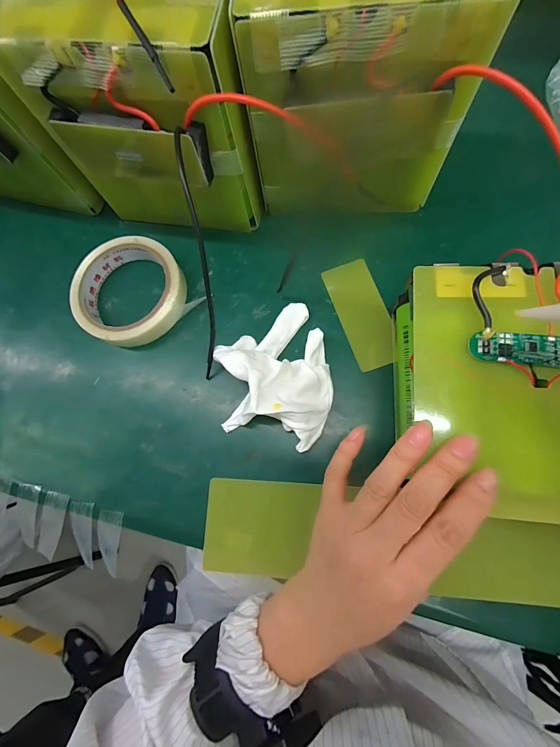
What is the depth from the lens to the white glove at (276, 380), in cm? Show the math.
Edge pixels: (299, 302), (300, 453)
Physical size across the line of sight ≈ 11.7 cm
Size in pixels = sqrt((300 - 299)^2 + (453 - 302)^2) = 151 px
Focal length ≈ 310 px
Depth = focal length * physical size / size in pixels = 310 * 11.7 / 151 = 24.0 cm
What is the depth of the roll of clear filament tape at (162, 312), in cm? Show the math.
Edge pixels: (79, 326), (173, 256)
Physical size across the line of sight ≈ 10.8 cm
Size in pixels = sqrt((173 - 79)^2 + (326 - 256)^2) = 117 px
Depth = focal length * physical size / size in pixels = 310 * 10.8 / 117 = 28.6 cm
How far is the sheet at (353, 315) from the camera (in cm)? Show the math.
Edge pixels: (342, 265), (384, 366)
Physical size across the line of sight ≈ 9.4 cm
Size in pixels = sqrt((384 - 342)^2 + (366 - 265)^2) = 109 px
Depth = focal length * physical size / size in pixels = 310 * 9.4 / 109 = 26.7 cm
